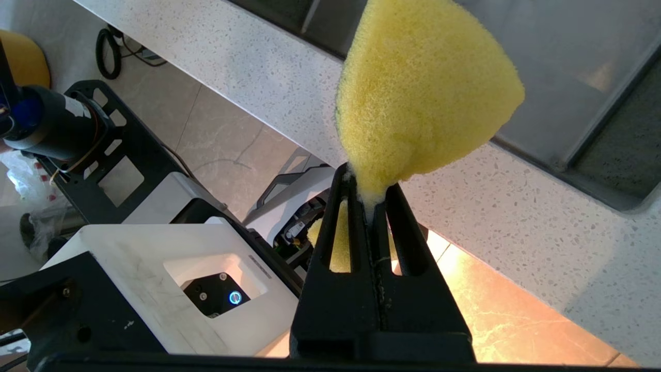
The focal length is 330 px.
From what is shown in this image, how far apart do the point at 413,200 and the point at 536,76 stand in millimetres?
306

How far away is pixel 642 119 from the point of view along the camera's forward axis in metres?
0.353

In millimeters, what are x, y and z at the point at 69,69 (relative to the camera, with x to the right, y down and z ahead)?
(-1417, -630, 1784)

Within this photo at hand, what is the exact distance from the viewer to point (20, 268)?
149.0 centimetres

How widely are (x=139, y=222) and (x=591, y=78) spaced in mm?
647

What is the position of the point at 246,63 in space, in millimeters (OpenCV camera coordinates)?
(-100, -144, 391)

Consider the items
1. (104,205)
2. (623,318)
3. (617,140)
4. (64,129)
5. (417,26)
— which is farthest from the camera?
(104,205)

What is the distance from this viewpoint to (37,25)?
1.849 meters

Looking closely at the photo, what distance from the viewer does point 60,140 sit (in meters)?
0.429

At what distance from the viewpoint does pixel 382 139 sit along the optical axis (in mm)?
104

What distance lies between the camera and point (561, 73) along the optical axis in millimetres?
463

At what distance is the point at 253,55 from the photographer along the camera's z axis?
0.385 metres

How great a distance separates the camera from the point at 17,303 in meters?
0.179

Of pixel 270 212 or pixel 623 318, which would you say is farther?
pixel 270 212

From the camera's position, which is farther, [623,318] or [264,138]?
[264,138]

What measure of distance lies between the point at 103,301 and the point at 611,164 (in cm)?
48.0

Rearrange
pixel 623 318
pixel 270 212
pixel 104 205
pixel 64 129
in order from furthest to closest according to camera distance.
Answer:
pixel 270 212 > pixel 104 205 > pixel 64 129 > pixel 623 318

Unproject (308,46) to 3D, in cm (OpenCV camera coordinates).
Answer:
(-2.5, -15.0, 35.7)

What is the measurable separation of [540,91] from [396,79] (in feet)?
1.562

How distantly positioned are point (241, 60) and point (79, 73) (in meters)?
1.893

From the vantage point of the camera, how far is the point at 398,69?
3.96 inches

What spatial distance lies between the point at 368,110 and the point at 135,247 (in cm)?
22.3

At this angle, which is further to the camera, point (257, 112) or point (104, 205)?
point (104, 205)
